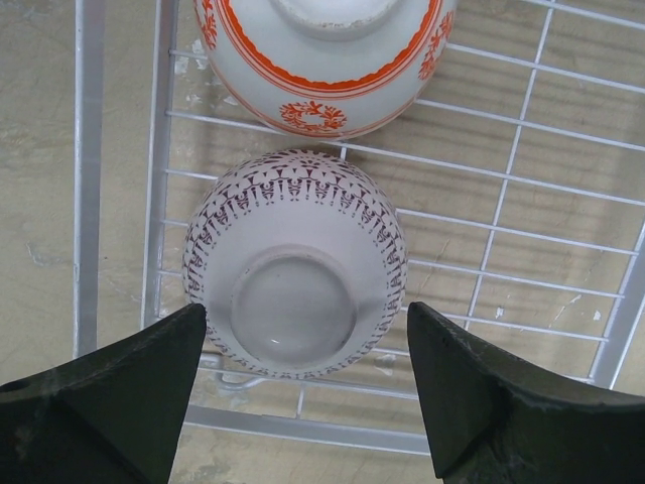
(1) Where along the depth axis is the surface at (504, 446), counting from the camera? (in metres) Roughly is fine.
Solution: about 0.07 m
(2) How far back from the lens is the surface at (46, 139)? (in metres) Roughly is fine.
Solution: about 0.22 m
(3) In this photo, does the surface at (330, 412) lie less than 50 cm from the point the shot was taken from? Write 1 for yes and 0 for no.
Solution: 1
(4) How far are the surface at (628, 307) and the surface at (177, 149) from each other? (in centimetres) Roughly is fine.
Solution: about 27 cm
